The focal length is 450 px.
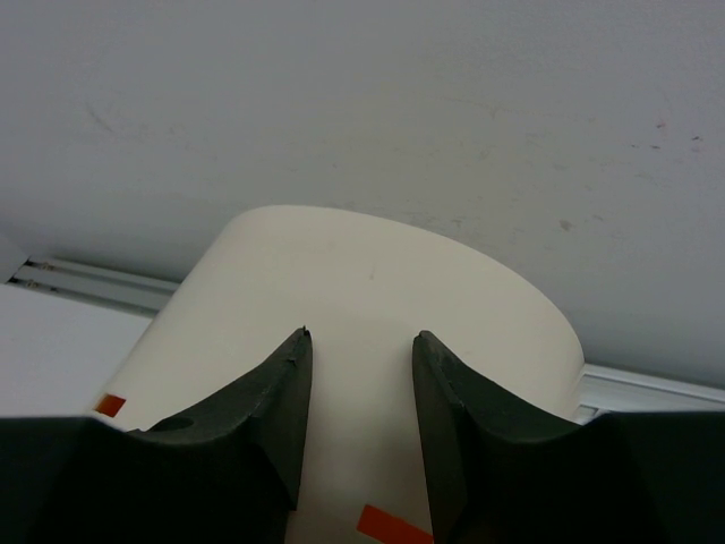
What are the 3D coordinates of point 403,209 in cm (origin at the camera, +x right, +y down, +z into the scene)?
(2.6, -5.3, 34.8)

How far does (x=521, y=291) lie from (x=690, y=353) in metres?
0.283

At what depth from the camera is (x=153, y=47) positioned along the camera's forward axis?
30.4cm

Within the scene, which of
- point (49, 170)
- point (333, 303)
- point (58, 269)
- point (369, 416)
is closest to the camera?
point (369, 416)

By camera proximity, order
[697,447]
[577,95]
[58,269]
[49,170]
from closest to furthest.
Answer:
[697,447]
[577,95]
[49,170]
[58,269]

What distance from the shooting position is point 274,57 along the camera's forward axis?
0.921ft

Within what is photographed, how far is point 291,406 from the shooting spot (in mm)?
104

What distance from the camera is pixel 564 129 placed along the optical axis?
0.257 metres

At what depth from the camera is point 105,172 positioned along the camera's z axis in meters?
0.438

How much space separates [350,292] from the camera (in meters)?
0.162

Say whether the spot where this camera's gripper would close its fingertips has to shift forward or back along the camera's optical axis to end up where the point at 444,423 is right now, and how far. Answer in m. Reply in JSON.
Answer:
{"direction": "back", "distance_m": 0.059}

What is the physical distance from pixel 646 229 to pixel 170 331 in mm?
290

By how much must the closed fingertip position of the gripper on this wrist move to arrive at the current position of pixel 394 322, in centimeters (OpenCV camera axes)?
(1.1, -0.6, 0.7)

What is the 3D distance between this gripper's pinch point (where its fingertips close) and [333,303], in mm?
20

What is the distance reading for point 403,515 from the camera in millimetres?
125

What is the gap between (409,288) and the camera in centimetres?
16.4

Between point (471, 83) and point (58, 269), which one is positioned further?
point (58, 269)

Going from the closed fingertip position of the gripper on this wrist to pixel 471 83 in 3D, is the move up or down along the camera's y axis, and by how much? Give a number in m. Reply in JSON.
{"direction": "up", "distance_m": 0.133}

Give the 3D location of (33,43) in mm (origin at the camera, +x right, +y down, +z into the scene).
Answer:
(-258, -179, 338)

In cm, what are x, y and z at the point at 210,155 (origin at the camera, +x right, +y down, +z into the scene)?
(-13.4, -10.2, 37.1)

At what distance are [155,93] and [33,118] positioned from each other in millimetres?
166

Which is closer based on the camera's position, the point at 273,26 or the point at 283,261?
the point at 283,261

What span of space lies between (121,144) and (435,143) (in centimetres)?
28.7

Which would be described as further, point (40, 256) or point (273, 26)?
point (40, 256)

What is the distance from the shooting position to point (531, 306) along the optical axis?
0.176 m

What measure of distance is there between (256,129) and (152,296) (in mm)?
305

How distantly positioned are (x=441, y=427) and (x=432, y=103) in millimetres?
225
